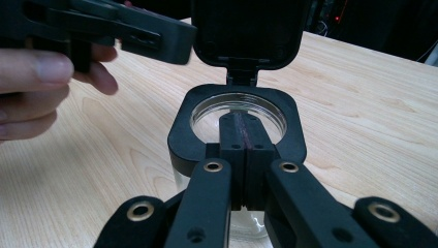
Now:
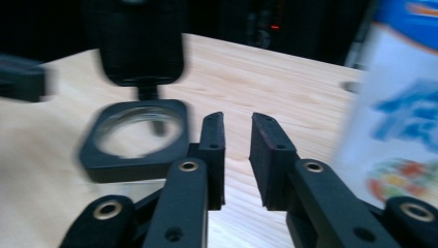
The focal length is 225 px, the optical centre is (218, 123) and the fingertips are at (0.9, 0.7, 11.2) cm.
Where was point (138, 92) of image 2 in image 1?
[229, 75]
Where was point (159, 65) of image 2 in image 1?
[264, 46]
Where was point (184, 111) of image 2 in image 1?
[288, 105]
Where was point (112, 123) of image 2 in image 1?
[205, 107]
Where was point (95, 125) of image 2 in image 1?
[189, 107]
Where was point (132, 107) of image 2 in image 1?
[226, 92]
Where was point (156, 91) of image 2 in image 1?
[256, 77]
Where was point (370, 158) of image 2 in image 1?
out of view
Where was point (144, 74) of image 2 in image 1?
[244, 55]
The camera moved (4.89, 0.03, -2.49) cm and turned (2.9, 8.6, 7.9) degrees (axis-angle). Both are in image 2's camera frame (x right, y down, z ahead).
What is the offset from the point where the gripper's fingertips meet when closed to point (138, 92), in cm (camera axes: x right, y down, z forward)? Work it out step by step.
In image 1: (229, 75)
Lens distortion: small
Corrected for the turn = (229, 75) rotated by (-2.9, -8.6, -7.9) degrees = (189, 88)
Parallax in x = 189 - 138 = 51 px
Pixels from centre = 189 - 218 = -29 px
Depth = (focal length * move right - pixels from centre * move ahead) / parallax = (225 * 4.89 - (-29) * (-2.49)) / 51 = (1100.25 - 72.21) / 51 = 1028.04 / 51 = 20.2 cm
Right of the camera = (x - centre x) * depth / focal length = (138 - 218) * 20.2 / 225 = -7.2 cm
Down from the camera = (y - centre y) * depth / focal length = (92 - 123) * 20.2 / 225 = -2.8 cm
From the fingertips = (right, down, depth) - fingertips = (-7.2, -2.8, 20.2) - (0.9, 0.7, 11.2) = (-8.1, -3.5, 9.0) cm
Would the fingertips close on that exact spot? no
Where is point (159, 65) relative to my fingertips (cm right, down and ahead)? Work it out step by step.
In image 1: (264, 46)
Lens distortion: small
Corrected for the turn = (264, 46) rotated by (-2.9, -8.6, -7.9) degrees = (219, 56)
Parallax in x = 219 - 159 = 60 px
Pixels from centre = 219 - 218 = 1 px
Depth = (focal length * move right - pixels from centre * move ahead) / parallax = (225 * 4.89 - 1 * (-2.49)) / 60 = (1100.25 - (-2.49)) / 60 = 1102.74 / 60 = 18.4 cm
Right of the camera = (x - centre x) * depth / focal length = (159 - 218) * 18.4 / 225 = -4.8 cm
Down from the camera = (y - centre y) * depth / focal length = (65 - 123) * 18.4 / 225 = -4.7 cm
From the fingertips = (right, down, depth) - fingertips = (-4.8, -4.7, 18.4) - (0.9, 0.7, 11.2) = (-5.7, -5.4, 7.2) cm
Would the fingertips close on that exact spot? no
